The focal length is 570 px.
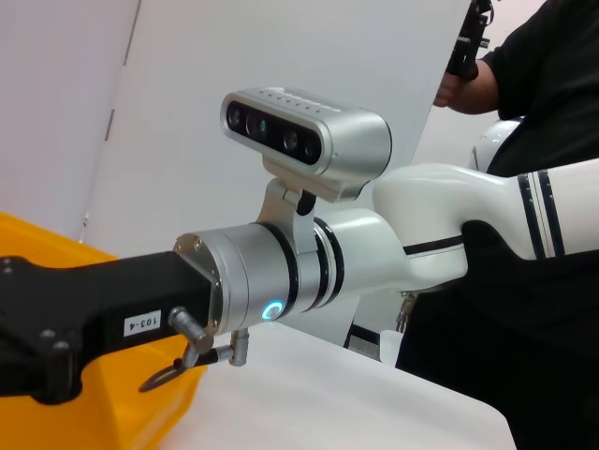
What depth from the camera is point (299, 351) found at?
0.70 meters

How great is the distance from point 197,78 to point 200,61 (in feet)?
0.07

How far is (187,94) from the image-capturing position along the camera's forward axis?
74.6 centimetres

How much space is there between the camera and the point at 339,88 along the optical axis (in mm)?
724

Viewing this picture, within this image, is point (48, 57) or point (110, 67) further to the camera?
point (110, 67)

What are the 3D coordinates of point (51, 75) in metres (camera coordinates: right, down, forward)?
(-0.253, -0.159, 0.603)

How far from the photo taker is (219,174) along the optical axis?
0.77 meters

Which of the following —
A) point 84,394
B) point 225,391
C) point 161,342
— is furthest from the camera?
point 225,391

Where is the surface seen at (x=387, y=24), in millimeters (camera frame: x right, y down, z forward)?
(116, -247, 701)

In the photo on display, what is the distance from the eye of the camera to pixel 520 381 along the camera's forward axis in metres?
0.97

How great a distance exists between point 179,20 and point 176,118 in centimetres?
12.2

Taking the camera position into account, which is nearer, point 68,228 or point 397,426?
point 397,426

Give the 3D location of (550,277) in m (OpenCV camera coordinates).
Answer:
(0.404, 0.079, 0.902)

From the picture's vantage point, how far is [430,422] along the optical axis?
632mm

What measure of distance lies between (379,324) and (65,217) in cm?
221.9

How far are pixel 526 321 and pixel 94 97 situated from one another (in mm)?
730

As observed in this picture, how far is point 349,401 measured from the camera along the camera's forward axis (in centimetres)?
61.8

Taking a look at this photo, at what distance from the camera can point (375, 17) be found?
2.299 ft

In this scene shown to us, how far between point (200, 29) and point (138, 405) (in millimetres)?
470

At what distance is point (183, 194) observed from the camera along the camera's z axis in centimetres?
77.7

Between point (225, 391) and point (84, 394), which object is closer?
point (84, 394)

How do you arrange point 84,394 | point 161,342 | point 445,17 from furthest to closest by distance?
point 445,17 → point 161,342 → point 84,394

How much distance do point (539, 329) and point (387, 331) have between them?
4.474 ft
